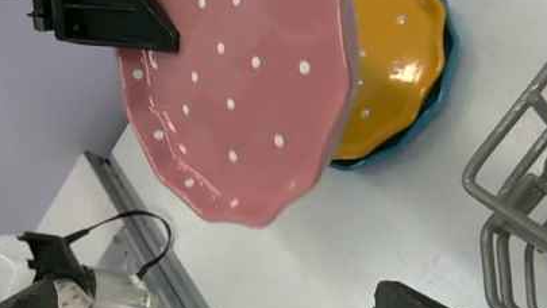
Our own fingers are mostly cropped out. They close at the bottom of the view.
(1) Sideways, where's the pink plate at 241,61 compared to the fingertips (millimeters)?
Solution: Right: 15 mm.
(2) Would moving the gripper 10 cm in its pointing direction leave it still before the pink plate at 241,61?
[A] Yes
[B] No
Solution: A
